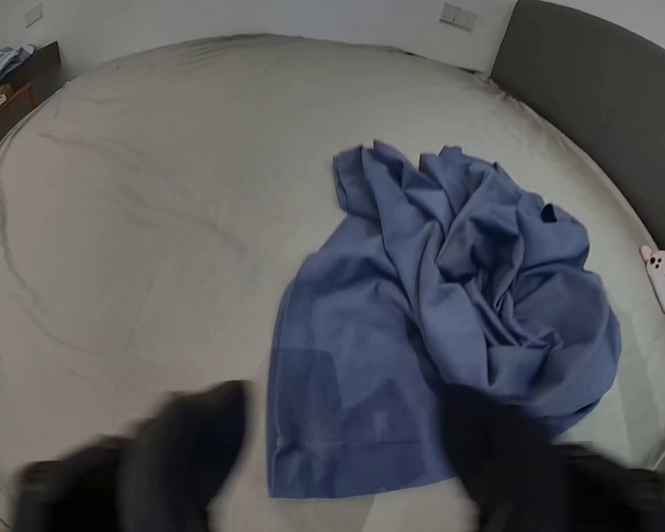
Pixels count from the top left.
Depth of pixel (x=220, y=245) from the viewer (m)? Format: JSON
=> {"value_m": 0.217}
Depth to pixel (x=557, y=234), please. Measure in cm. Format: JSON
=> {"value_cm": 19.1}
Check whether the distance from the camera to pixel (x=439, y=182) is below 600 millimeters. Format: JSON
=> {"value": true}
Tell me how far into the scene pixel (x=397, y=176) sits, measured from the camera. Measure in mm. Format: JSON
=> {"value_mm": 262}
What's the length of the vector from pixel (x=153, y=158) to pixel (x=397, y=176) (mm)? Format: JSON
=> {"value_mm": 297}
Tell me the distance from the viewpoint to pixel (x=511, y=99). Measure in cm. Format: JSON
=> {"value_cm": 78.2}
